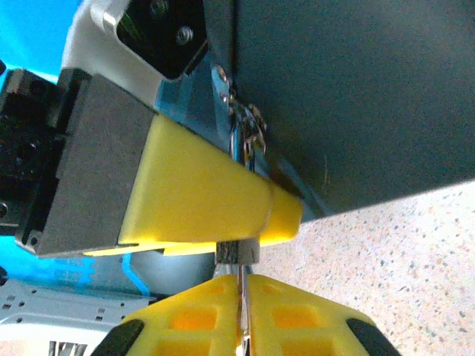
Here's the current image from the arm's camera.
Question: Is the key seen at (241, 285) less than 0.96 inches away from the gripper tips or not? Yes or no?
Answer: yes

